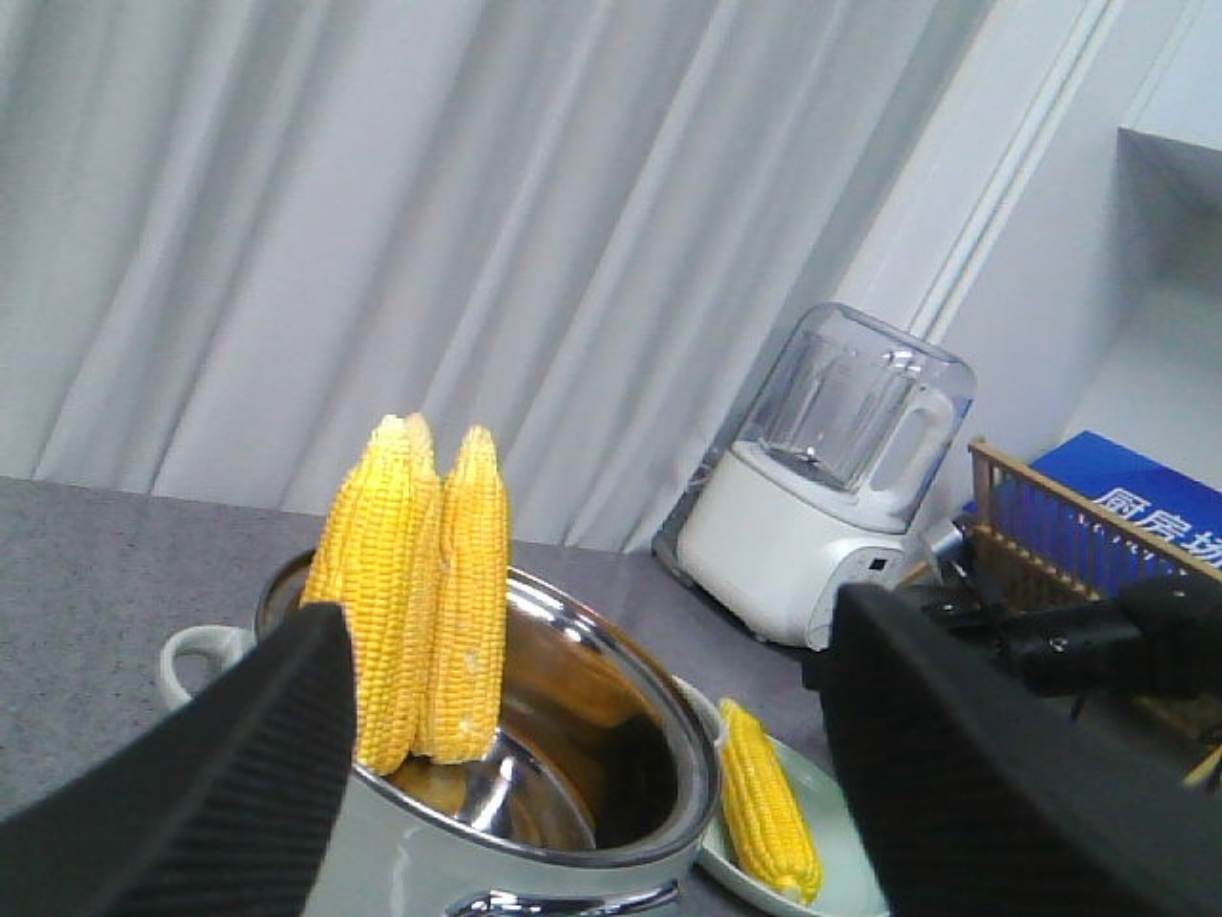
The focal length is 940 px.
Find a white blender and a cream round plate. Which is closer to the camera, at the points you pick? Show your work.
White blender: pixel (804, 511), depth ≈ 99.4 cm
Cream round plate: pixel (829, 820), depth ≈ 72.9 cm
Depths: 72.9 < 99.4
Closer: cream round plate
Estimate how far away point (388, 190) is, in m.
0.74
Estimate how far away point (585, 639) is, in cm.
55.8
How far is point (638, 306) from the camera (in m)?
0.96
